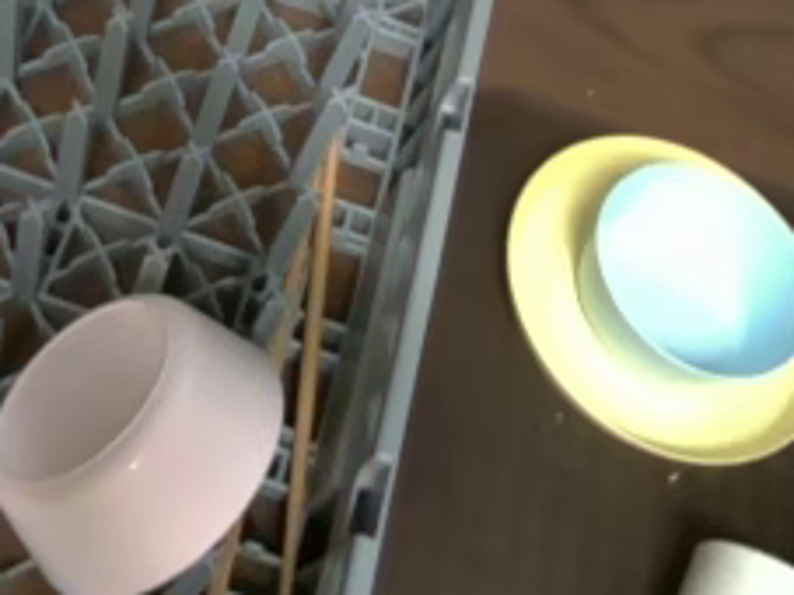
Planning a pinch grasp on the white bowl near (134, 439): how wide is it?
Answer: 10.7 centimetres.
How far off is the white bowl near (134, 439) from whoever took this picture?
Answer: 39.4 centimetres.
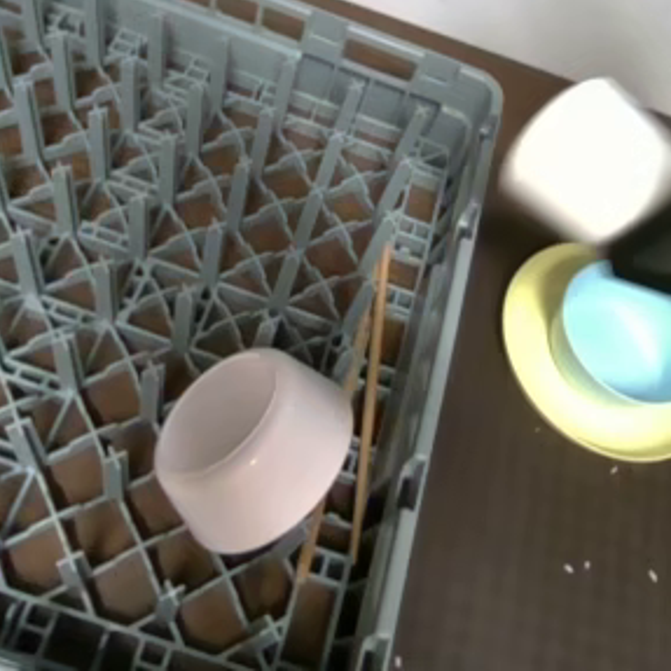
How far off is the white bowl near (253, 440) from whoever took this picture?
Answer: 39.5 centimetres.
